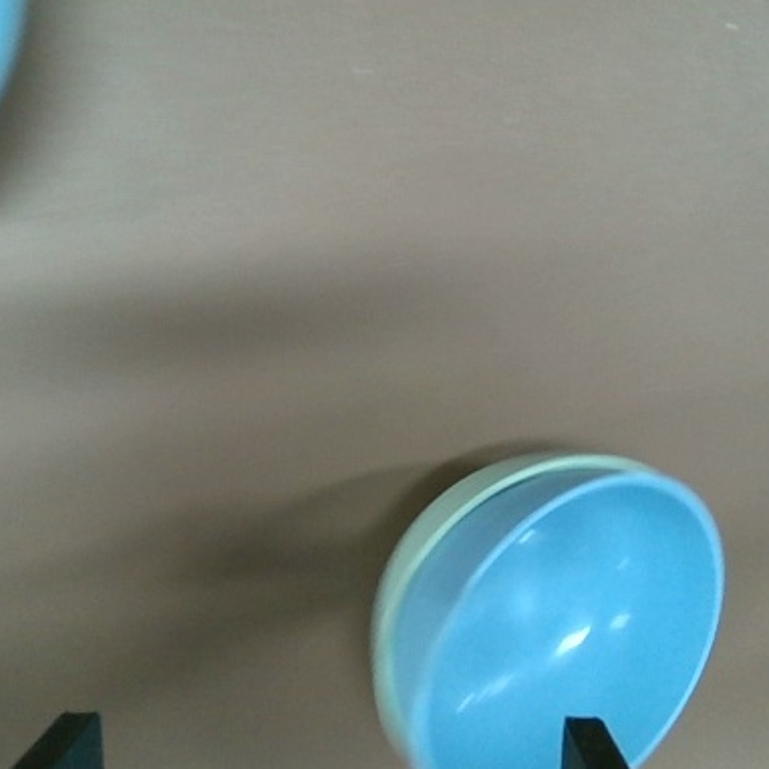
How wide is the blue bowl at (568, 600), so I know how far to open the claw in centimetres?

13.7

